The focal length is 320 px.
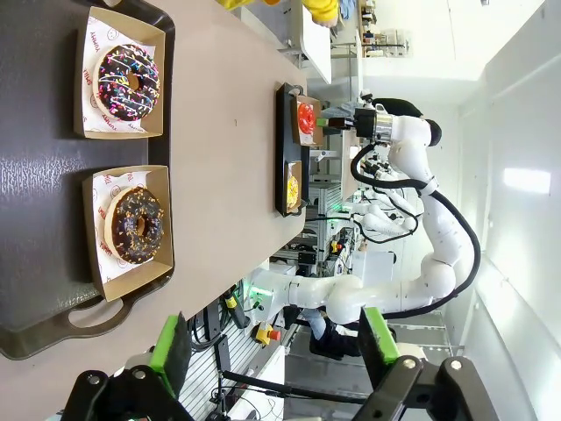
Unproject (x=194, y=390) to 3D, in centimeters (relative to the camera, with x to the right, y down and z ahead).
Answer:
(-24.8, 50.9, 79.4)

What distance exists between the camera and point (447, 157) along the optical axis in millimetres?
4166

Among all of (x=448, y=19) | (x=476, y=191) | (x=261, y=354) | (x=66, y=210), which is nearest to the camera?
(x=66, y=210)

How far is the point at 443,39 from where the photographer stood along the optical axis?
12.851 feet

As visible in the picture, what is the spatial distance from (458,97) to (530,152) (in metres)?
1.943

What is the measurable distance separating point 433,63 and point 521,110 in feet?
5.094

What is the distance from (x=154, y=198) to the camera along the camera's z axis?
38.1 centimetres

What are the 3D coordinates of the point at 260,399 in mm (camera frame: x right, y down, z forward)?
(-73, 705, 1064)

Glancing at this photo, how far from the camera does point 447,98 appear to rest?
379.2 cm

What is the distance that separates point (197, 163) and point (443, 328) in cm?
476.6

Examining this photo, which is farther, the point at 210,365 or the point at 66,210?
the point at 210,365

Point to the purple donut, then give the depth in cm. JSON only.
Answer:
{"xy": [129, 83], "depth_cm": 30.8}

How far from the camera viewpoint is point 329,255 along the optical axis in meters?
2.805

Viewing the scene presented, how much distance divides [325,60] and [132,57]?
4.692 feet

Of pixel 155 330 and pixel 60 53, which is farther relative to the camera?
pixel 155 330

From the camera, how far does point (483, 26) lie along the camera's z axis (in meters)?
3.534

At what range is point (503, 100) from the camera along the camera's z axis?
250.7 centimetres

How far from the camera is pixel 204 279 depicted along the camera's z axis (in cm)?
57.4
